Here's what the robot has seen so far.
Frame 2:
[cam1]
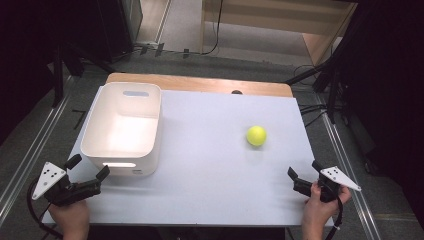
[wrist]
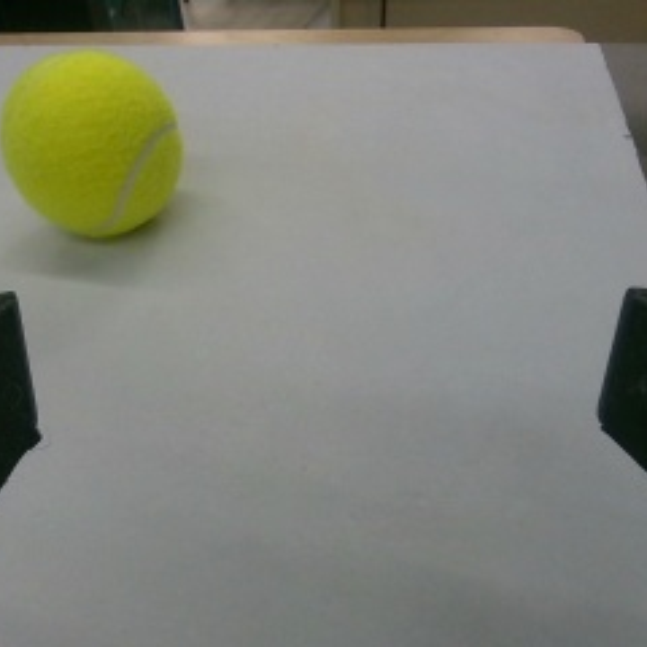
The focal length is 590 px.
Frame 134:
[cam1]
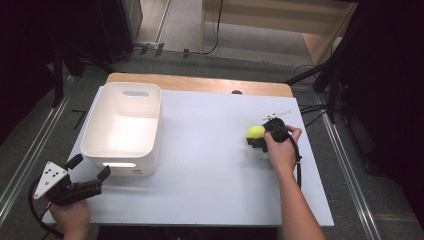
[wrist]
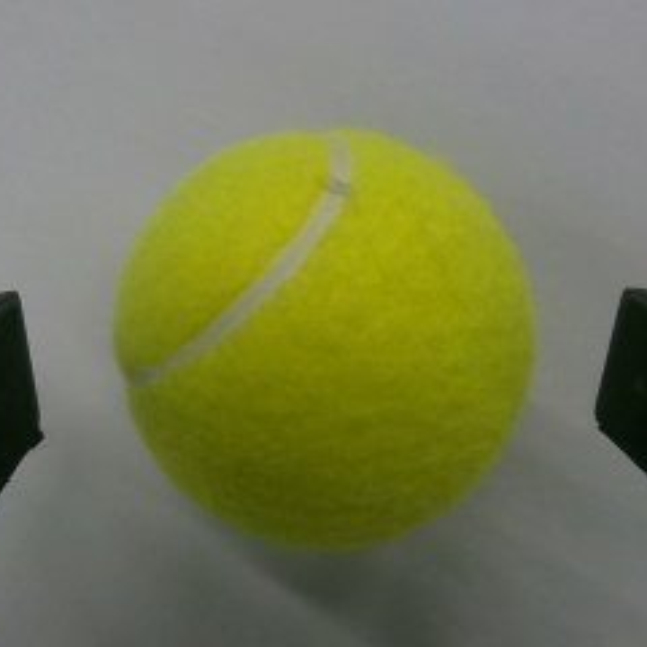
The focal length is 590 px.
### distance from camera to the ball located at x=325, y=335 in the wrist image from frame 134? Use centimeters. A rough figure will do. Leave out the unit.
7

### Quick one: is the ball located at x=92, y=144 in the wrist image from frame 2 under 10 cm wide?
yes

